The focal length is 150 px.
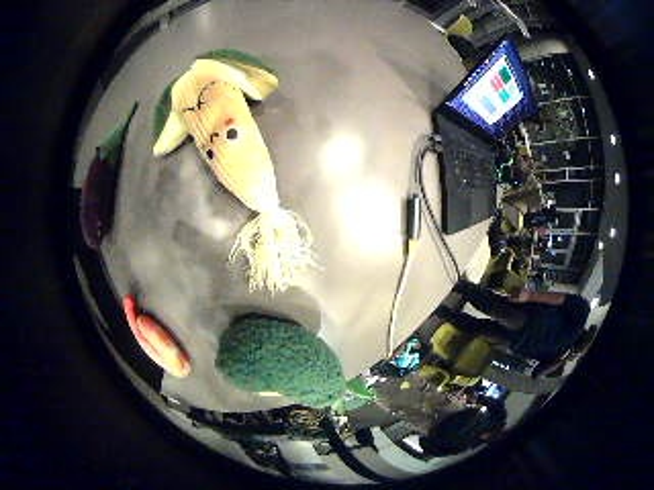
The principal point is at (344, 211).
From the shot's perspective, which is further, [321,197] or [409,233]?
[409,233]

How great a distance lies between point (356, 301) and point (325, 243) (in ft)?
0.325

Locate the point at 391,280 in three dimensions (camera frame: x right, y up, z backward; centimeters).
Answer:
(6.9, -12.0, -22.0)

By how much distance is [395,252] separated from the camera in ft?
0.732

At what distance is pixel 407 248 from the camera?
23.3cm

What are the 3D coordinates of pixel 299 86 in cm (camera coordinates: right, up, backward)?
(-6.4, 15.5, -16.5)

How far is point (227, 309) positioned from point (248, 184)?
15.5 cm

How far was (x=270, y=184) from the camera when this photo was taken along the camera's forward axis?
0.401 feet

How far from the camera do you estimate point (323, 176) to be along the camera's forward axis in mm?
180

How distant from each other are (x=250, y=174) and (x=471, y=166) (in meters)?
0.431

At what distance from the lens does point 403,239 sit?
0.230m

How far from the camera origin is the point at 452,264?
294 mm

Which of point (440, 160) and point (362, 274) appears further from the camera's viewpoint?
point (440, 160)

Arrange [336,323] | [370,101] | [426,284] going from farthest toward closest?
[426,284] → [370,101] → [336,323]

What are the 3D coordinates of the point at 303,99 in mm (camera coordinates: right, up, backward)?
(-57, 135, -169)

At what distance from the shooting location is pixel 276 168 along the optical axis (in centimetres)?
15.8

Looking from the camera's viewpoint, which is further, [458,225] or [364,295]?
[458,225]

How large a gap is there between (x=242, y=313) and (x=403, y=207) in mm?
266

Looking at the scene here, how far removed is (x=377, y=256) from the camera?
0.687 ft

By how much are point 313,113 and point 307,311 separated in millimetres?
252

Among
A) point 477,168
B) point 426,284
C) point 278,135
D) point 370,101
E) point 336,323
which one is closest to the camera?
point 278,135

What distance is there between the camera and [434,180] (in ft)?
0.859

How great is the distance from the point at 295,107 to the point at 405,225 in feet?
0.751
